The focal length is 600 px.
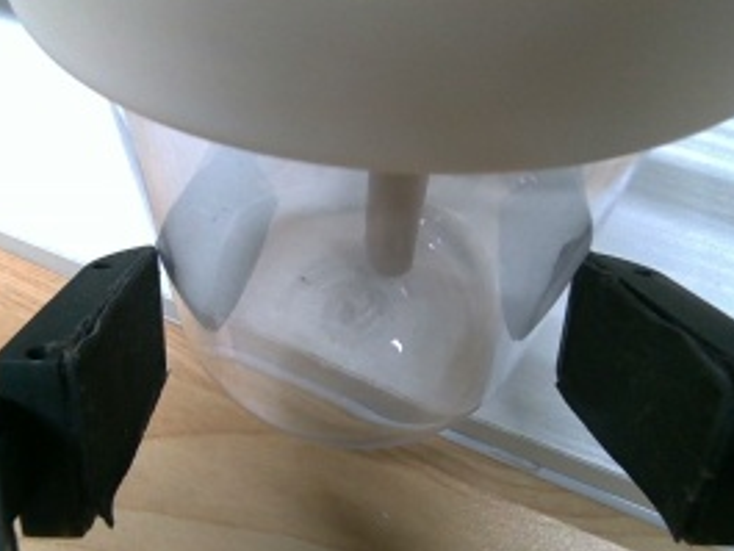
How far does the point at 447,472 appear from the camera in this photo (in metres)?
0.136

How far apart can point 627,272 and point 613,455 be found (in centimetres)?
2.7

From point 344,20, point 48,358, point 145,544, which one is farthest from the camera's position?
point 145,544

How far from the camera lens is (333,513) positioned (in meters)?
0.128

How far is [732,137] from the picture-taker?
0.600 ft

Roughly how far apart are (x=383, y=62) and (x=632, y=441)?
6.9 cm

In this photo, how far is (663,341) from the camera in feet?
0.267

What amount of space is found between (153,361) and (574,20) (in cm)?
7.7

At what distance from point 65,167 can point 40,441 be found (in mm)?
113

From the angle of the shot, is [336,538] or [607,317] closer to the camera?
[607,317]

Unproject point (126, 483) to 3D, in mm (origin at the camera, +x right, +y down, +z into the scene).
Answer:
(-53, 46, 128)

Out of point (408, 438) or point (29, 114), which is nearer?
point (408, 438)

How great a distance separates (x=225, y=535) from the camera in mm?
124

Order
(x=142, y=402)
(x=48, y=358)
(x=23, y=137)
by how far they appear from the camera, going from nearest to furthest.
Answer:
(x=48, y=358), (x=142, y=402), (x=23, y=137)

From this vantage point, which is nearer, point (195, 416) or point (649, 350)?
point (649, 350)

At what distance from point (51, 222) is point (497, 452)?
0.400 feet

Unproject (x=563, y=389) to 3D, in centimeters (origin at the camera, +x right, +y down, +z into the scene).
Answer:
(3.3, 1.9, 10.4)

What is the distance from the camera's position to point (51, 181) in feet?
0.510

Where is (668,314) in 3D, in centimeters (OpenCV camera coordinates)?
(3.9, 0.5, 8.2)

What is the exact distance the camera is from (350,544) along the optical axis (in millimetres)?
125

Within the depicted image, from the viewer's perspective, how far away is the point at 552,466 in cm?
13.0

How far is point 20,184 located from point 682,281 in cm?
17.0

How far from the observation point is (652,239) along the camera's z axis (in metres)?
0.156
